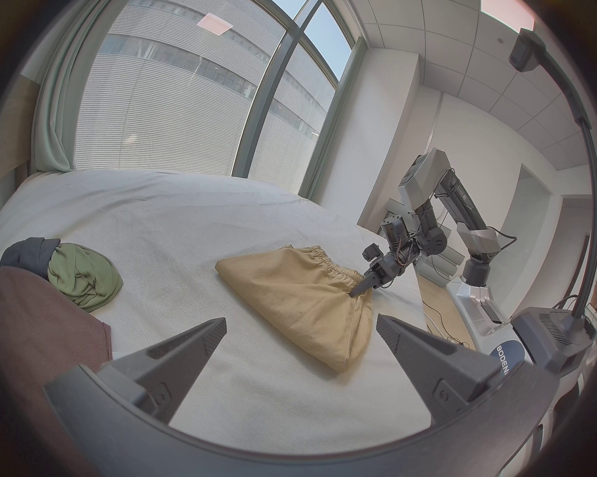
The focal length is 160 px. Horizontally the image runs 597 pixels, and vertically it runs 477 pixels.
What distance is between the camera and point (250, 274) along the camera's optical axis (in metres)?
0.250

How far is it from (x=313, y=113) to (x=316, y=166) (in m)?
0.679

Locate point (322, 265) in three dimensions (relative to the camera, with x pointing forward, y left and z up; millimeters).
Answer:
(369, -57, -61)

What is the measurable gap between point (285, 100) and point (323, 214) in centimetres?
127.9

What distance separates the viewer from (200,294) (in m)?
0.215

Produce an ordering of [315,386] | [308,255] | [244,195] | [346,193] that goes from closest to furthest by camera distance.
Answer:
[315,386], [308,255], [244,195], [346,193]

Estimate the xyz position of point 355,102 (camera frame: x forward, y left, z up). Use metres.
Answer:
(1.662, -0.761, 1.813)

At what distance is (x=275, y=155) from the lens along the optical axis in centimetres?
161.3

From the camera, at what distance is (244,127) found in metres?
1.243

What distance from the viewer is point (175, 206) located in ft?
1.383

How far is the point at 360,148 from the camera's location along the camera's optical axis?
182.1 cm

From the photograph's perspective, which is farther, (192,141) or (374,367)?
(192,141)

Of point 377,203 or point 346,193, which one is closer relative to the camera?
point 346,193

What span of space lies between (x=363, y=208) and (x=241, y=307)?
6.753 feet

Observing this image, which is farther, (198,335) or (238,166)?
(238,166)

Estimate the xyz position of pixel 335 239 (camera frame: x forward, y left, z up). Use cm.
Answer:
(65.4, -15.1, -0.4)

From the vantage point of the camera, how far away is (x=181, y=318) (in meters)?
0.169

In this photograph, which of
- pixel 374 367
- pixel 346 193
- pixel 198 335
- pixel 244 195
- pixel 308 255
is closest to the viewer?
pixel 198 335

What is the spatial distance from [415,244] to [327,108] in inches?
89.15

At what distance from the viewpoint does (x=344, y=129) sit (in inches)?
72.09

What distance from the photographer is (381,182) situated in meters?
2.122

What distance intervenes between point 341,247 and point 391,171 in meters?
2.388

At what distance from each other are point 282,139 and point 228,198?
4.112 ft
